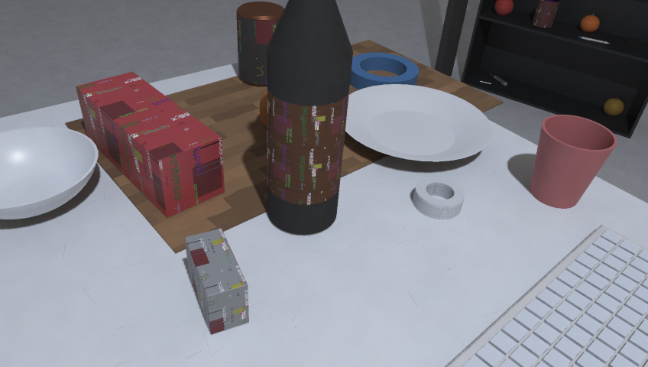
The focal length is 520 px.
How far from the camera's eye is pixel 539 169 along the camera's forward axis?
60.1 centimetres

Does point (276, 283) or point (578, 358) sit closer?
point (578, 358)

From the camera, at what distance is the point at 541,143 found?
0.589 metres

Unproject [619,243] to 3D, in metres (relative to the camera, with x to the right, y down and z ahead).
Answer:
(0.308, 0.063, 0.545)

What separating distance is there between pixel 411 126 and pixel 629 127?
172.1 cm

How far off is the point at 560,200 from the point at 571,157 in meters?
0.064

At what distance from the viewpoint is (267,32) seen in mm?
757

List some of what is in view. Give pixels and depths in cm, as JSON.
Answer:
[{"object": "cup", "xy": [567, 162], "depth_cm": 56.7}, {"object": "can", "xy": [255, 39], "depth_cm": 76.2}, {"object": "plate", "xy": [416, 123], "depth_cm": 73.9}]

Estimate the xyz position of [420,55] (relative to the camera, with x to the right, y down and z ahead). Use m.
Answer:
(0.472, -0.625, 2.548)

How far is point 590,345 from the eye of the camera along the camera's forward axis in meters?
0.437

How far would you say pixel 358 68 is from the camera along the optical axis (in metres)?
0.830

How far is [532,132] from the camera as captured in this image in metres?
1.999

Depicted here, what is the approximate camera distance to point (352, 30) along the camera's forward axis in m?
2.760

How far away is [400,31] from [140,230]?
249.1cm

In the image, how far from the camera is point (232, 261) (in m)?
0.441

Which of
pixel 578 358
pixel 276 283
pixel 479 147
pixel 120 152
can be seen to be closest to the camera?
pixel 578 358

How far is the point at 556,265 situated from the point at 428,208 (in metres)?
0.141

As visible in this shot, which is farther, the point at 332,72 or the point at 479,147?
the point at 479,147
